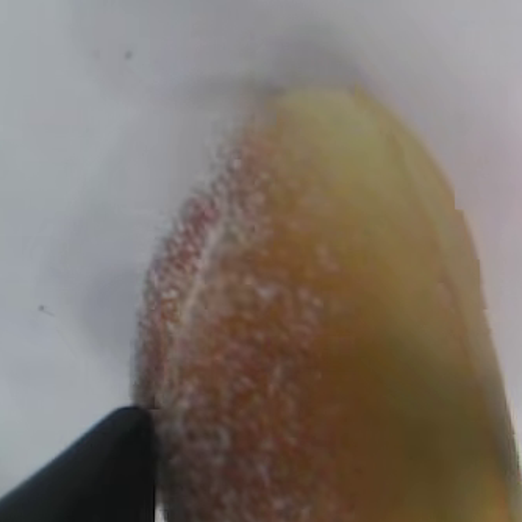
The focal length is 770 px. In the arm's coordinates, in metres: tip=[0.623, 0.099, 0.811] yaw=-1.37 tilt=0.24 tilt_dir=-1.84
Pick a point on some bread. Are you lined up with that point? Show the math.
Bread: at (332, 396)
Spot straight below the gripper: (370, 460)
Error right in the image ≈ -0.008 m
Error up in the image ≈ 0.022 m
Image right, in the arm's axes = (cos(yaw), sin(yaw)) = (cos(-1.37), sin(-1.37)) = (0.199, -0.980)
Image up, in the arm's axes = (-sin(yaw), cos(yaw)) = (0.980, 0.199)
Move = error right · image right + error up · image up = -0.008 · (0.199, -0.980) + 0.022 · (0.980, 0.199) = (0.020, 0.012) m
Goal = tip + move = (0.623, 0.099) + (0.020, 0.012) = (0.643, 0.111) m
Distance to move = √(0.020² + 0.012²) = 0.023 m
Lined up (within 0.02 m)? 0.023 ≥ 0.02, so no
